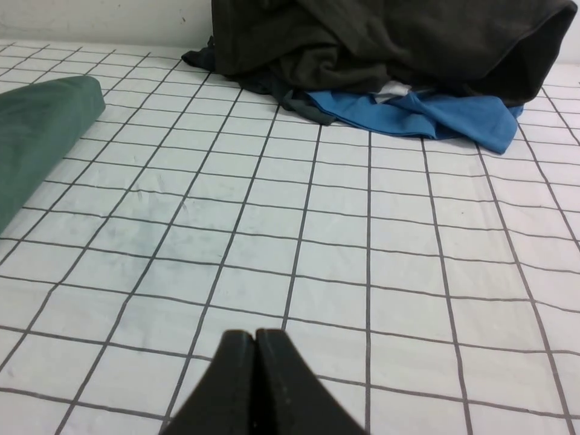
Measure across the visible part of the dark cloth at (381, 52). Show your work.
Physical span ≈ 35.4 cm
Opposite edges: (215, 52), (557, 52)
Apparent span = 557 - 215 = 342 px
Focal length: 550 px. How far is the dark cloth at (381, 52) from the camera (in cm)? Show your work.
Distance from the camera = focal length * physical span / apparent span = 550 * 35.4 / 342 = 56.9 cm
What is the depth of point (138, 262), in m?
0.362
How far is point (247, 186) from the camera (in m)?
0.438
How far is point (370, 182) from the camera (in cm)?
44.8
